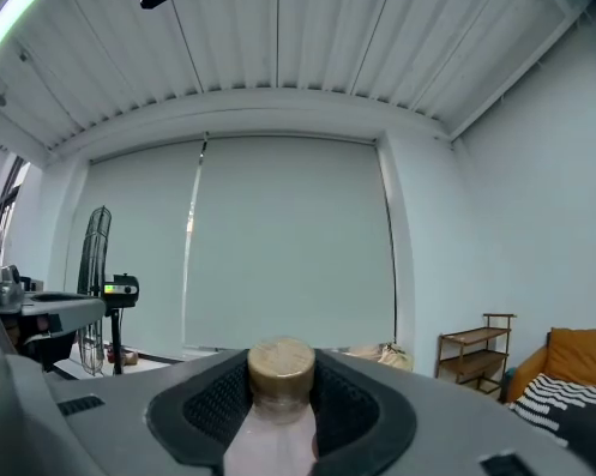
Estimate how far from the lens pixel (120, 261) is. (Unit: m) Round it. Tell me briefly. Pixel (120, 261) lies at roughly 1.2 metres from the camera.
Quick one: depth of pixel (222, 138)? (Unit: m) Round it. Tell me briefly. The range from the camera to pixel (222, 138) is 1.6 metres.
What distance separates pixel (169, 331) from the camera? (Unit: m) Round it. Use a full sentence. The distance from the camera to pixel (169, 331) comes out to 1.1 metres.
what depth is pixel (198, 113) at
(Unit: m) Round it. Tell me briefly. The camera depth at pixel (198, 113) is 1.4 metres.
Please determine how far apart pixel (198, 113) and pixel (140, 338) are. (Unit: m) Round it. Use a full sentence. The direct distance between pixel (198, 113) and pixel (140, 338) works out to 2.1 metres.
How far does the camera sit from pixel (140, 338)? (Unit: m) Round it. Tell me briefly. Pixel (140, 338) is at a depth of 1.1 metres.
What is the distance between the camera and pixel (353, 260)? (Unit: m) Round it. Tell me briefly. Pixel (353, 260) is at a depth of 1.5 metres.
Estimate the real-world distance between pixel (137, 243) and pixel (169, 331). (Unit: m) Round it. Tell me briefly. The distance from pixel (137, 243) to pixel (169, 331) is 0.8 metres.
